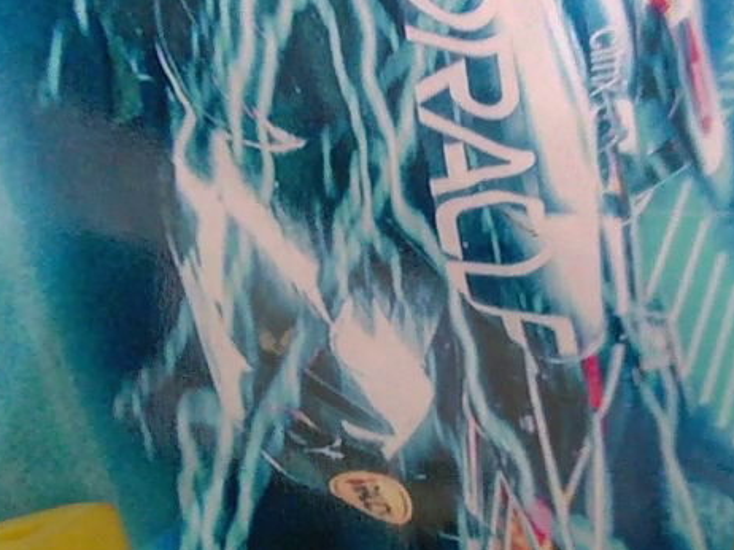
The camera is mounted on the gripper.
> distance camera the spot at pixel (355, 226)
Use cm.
11.3 centimetres
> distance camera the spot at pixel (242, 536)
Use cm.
10.6 centimetres
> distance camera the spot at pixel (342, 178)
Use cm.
11.3 centimetres
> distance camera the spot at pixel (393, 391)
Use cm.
11.3 centimetres
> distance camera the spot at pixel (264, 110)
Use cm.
11.0 centimetres
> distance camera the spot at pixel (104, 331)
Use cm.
9.9 centimetres
